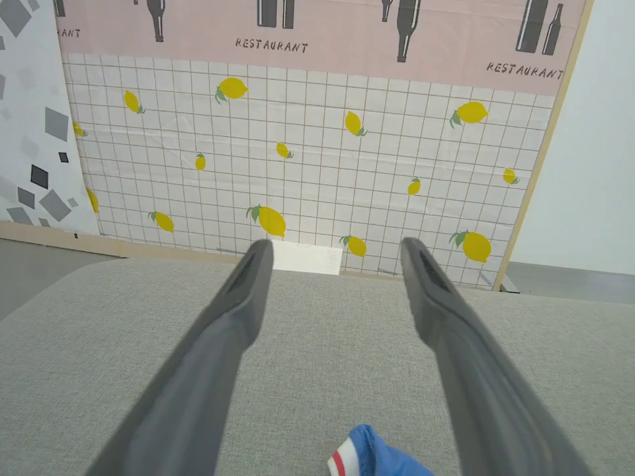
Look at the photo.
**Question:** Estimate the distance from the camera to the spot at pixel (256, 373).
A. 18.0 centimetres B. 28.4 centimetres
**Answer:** B

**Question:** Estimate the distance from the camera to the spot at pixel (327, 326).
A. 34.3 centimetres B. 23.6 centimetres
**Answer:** A

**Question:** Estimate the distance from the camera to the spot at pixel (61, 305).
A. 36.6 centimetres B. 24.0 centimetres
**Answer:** A

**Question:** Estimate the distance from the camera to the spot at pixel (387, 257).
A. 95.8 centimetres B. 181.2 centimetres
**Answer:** A

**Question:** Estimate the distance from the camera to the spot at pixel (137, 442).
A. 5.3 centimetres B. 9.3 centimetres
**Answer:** A

